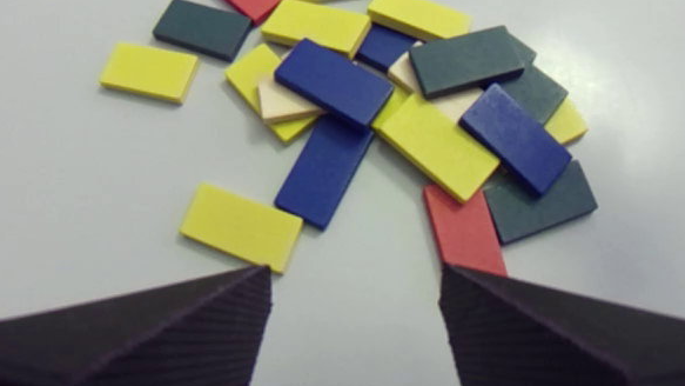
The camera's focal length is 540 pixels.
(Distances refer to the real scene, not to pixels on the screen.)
spatial distance the spot at pixel (631, 20) to the spot at pixel (659, 192): 8.6 centimetres
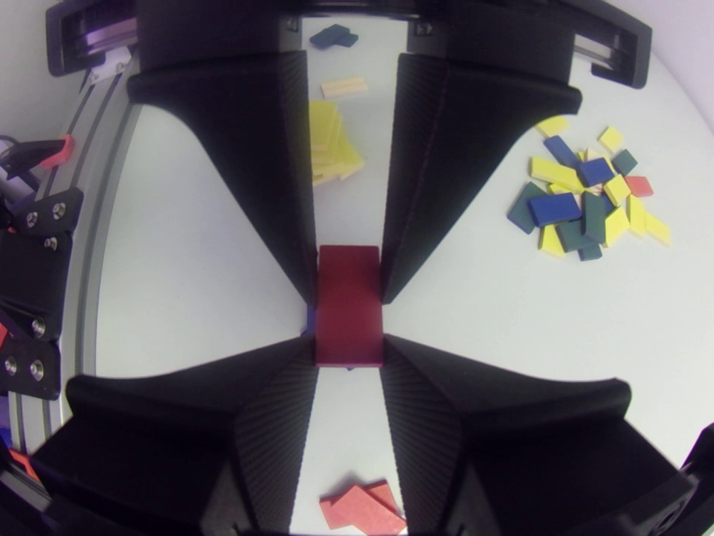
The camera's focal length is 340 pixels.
spatial distance the spot at pixel (268, 271) to the spot at pixel (352, 182): 8.8 centimetres
